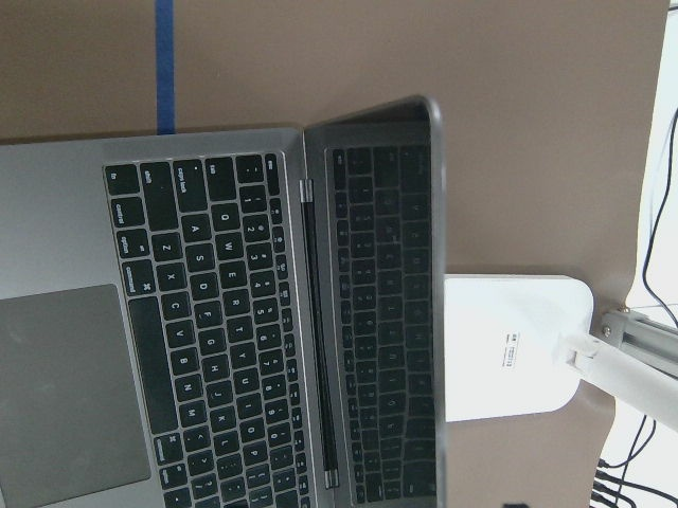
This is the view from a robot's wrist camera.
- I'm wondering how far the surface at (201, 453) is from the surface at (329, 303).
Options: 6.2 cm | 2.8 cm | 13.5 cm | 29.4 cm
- 13.5 cm
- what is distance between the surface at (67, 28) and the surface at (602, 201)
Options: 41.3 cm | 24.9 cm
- 41.3 cm
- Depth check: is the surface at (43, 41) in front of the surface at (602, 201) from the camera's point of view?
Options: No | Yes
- Yes
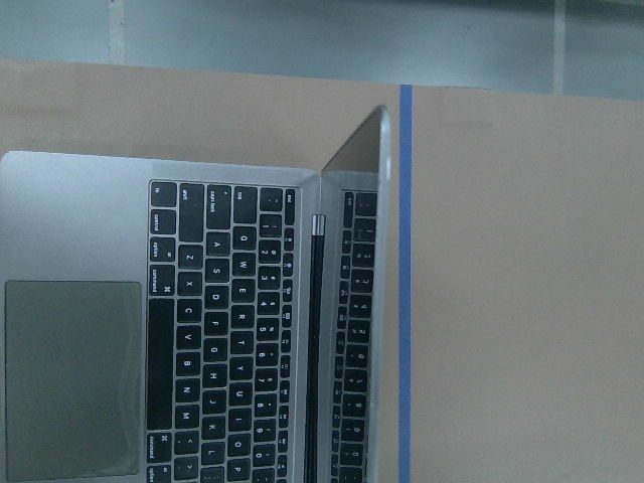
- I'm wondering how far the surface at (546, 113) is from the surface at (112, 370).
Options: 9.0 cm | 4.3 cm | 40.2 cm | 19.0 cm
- 40.2 cm
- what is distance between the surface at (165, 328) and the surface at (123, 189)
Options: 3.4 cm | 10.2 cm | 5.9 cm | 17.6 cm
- 10.2 cm
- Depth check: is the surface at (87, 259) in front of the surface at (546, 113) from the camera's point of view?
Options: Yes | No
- Yes
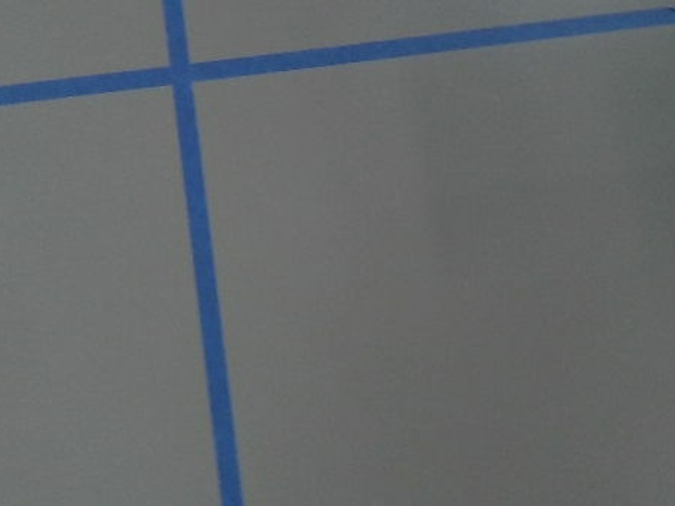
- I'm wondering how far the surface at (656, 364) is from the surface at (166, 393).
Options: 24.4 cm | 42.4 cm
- 24.4 cm
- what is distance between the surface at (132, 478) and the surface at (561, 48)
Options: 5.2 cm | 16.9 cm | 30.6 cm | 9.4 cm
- 30.6 cm
